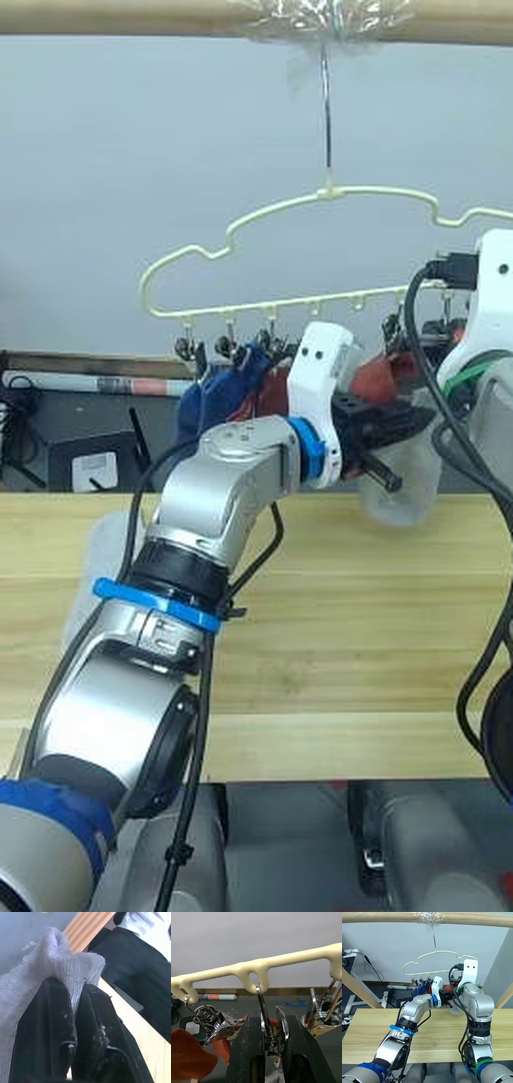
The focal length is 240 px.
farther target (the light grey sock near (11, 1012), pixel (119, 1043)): The light grey sock near (11, 1012)
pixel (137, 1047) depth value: 3 in
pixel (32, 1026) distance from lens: 3 in
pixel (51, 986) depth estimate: 3 in
